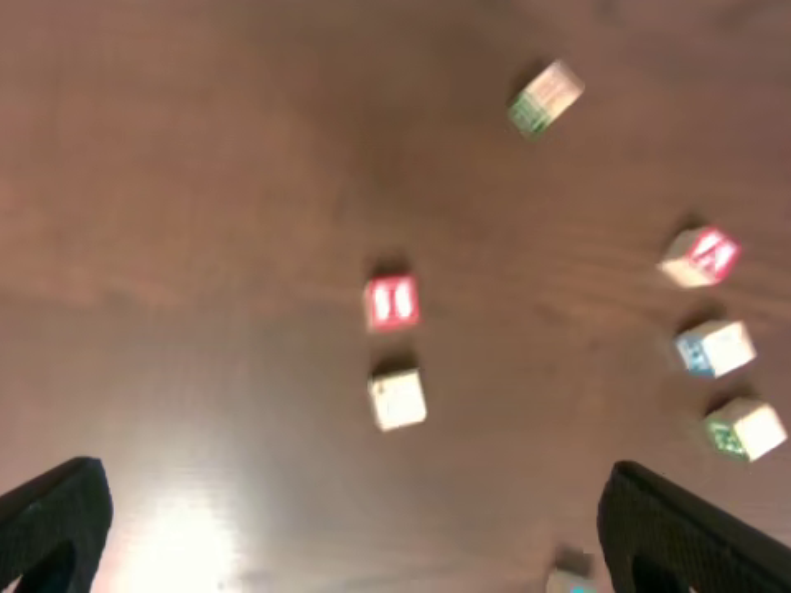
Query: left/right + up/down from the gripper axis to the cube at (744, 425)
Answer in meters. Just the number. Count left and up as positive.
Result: [-0.275, -0.172]
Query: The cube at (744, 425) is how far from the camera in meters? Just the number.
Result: 0.371
